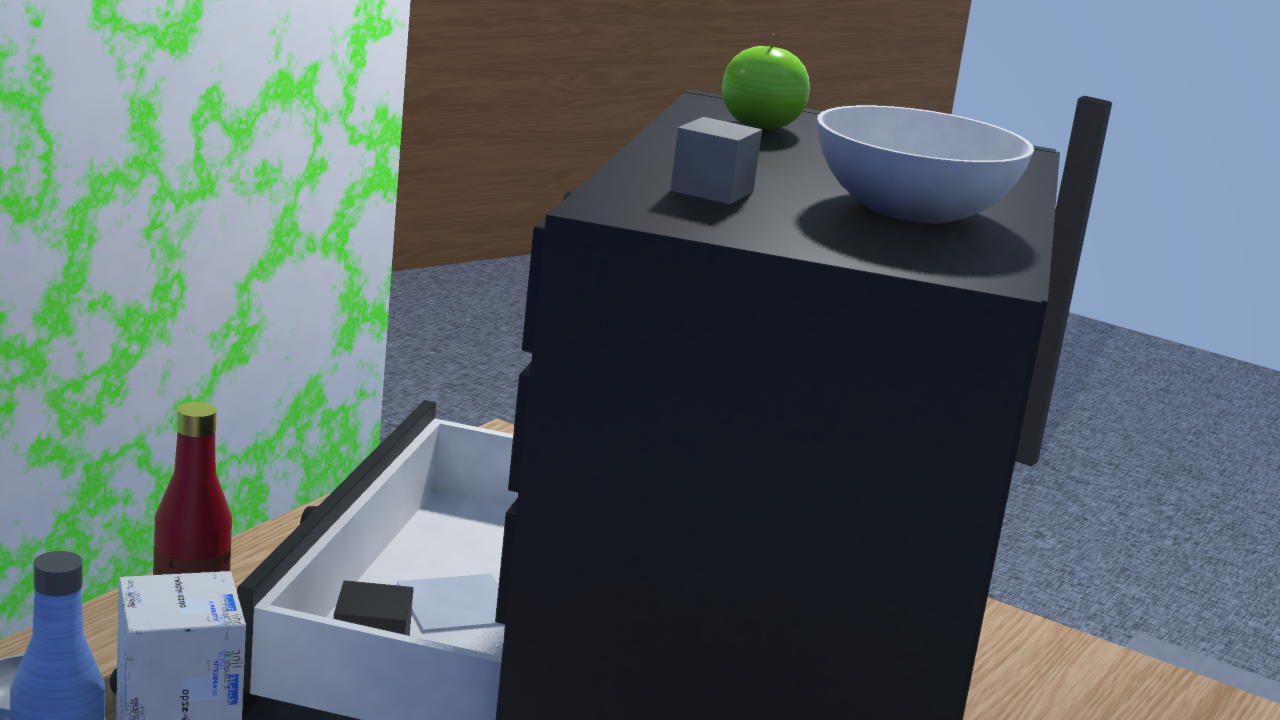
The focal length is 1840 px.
Tell me how wide the cube at (715, 160) is.
5.4 cm

Quick one: the tile at (454, 602) or the bowl at (919, 176), which is farther out from the camera?
The tile

Where along the depth axis is the cube at (715, 160), counting from the camera?
116.8 cm

